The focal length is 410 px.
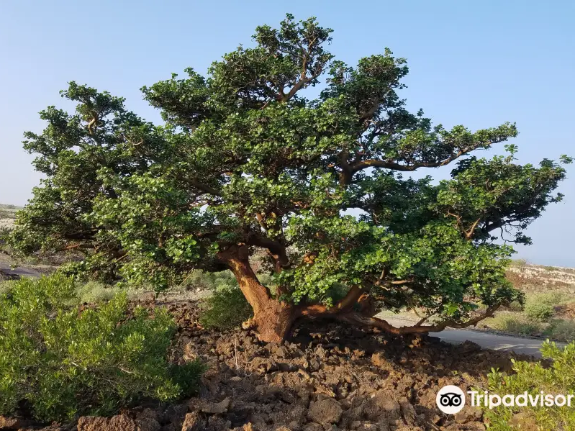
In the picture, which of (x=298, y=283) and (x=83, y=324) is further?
(x=298, y=283)

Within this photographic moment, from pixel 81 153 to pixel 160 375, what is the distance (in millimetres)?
6285

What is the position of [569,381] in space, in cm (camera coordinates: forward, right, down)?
(453, 307, 181)

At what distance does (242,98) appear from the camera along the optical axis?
11591 millimetres

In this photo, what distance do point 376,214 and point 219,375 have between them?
17.8 feet

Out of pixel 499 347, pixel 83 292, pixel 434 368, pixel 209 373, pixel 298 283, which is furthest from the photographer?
pixel 83 292

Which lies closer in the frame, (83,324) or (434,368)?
(83,324)

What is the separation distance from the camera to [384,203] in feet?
33.8

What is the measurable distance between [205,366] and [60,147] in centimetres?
712

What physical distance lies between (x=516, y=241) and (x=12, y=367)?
12.5 meters

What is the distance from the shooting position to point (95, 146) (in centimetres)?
929

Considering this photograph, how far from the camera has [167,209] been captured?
27.5 feet

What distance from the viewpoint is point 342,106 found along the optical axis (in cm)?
1021

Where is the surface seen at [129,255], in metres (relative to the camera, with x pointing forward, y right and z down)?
(8.64, -3.39, 0.85)

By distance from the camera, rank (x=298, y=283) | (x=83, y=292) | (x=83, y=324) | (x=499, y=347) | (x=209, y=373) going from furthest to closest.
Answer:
(x=83, y=292) → (x=499, y=347) → (x=298, y=283) → (x=209, y=373) → (x=83, y=324)

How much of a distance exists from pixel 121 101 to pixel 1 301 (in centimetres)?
650

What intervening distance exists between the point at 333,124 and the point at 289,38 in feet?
10.6

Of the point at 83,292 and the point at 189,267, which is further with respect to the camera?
the point at 83,292

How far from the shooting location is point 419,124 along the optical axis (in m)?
11.9

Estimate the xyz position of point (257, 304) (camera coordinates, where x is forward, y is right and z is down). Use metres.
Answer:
(11.19, -0.84, 2.46)

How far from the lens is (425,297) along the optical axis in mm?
9856

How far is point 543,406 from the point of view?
14.9 feet

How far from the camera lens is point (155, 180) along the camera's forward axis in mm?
7988
